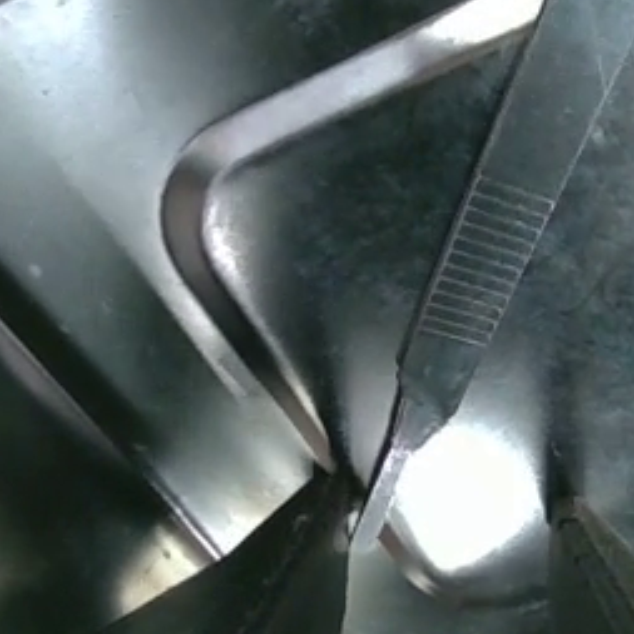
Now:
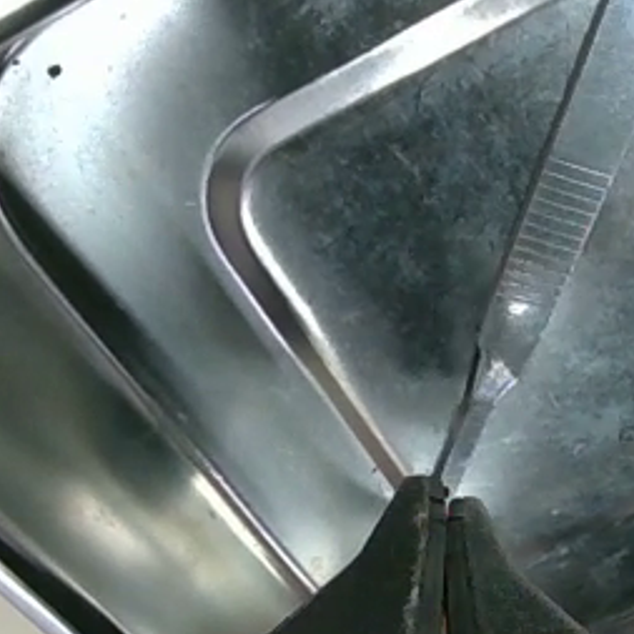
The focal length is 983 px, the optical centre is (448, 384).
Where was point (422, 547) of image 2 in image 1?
on the gripper
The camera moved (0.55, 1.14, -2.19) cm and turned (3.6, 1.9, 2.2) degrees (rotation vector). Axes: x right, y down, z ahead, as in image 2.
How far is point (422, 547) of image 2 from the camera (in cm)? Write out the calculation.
Same point in image 1: it moves with the camera, so can't triangulate
Depth ≈ 11.4 cm
